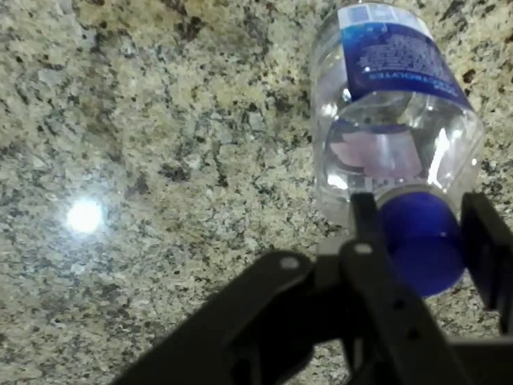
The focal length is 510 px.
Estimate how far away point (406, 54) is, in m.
0.212
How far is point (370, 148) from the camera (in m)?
0.185
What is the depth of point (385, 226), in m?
0.163
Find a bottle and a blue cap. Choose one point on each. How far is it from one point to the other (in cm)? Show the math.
Bottle: pixel (397, 123), depth ≈ 18.6 cm
Blue cap: pixel (418, 220), depth ≈ 16.0 cm
Gap across the image ≈ 3.4 cm
Depth gap = 18.6 - 16.0 = 2.6 cm
Distance = √(gap across the image² + depth gap²) = √(3.4² + 2.6²) = 4.3 cm
